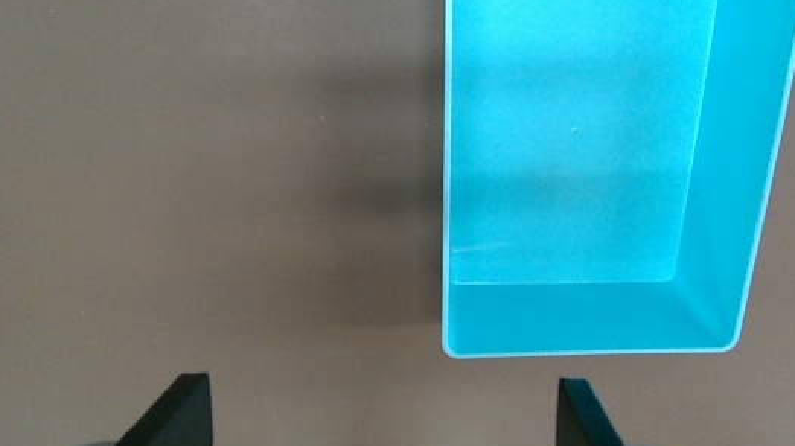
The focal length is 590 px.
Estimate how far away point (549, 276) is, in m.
0.560
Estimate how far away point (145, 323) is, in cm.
56.2
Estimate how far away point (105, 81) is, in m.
0.486
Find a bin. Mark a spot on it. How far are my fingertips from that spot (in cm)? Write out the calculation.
Where the fingertips would meet: pixel (389, 393), depth ≈ 16.4 cm
Bin: pixel (760, 117), depth ≈ 43.0 cm
Ahead = object depth - fingertip depth = 43.0 - 16.4 = 26.6 cm
Right of the fingertips ≈ 25.5 cm
Down from the fingertips ≈ -10.5 cm
Straight-line distance = √(ahead² + right² + down²) = √(26.6² + 25.5² + (-10.5)²) = 38.3 cm
